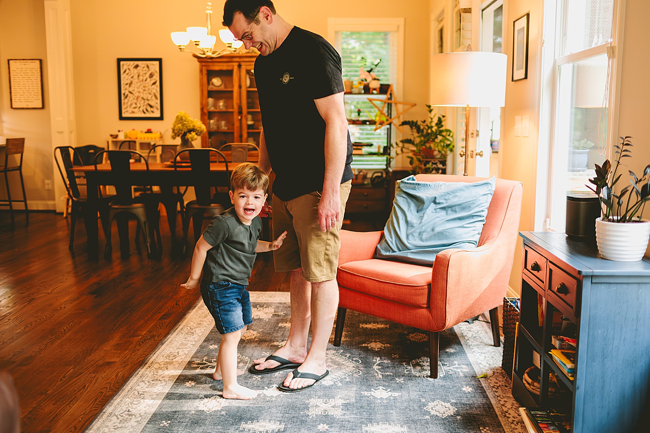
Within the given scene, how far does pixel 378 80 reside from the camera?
652 centimetres

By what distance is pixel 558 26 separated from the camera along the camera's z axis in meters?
2.59

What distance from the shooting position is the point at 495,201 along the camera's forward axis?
2.63 meters

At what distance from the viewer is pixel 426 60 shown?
654 centimetres

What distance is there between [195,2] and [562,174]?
216 inches

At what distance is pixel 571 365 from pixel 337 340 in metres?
1.23

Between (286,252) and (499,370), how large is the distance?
1.08 metres

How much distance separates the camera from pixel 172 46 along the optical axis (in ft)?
22.1

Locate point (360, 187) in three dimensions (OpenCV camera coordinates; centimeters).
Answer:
(43, -34, 630)

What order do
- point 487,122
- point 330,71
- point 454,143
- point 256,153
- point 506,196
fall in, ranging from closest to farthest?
1. point 330,71
2. point 506,196
3. point 487,122
4. point 454,143
5. point 256,153

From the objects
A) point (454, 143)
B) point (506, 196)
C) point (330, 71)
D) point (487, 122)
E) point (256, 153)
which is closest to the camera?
point (330, 71)

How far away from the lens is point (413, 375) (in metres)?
2.31

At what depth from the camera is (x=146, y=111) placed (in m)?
6.87

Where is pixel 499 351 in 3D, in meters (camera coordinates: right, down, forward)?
(0.85, 0.65, 2.56)

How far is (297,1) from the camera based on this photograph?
6.58m

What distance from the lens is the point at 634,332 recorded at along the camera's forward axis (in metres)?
1.51

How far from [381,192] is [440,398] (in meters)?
4.30

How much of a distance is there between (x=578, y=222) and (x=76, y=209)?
4.24 m

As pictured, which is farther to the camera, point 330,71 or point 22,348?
point 22,348

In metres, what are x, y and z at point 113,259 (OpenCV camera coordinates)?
(-1.77, 0.36, 4.43)

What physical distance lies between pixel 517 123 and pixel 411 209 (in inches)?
34.5

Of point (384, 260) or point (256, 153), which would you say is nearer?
point (384, 260)

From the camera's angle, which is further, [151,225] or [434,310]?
[151,225]
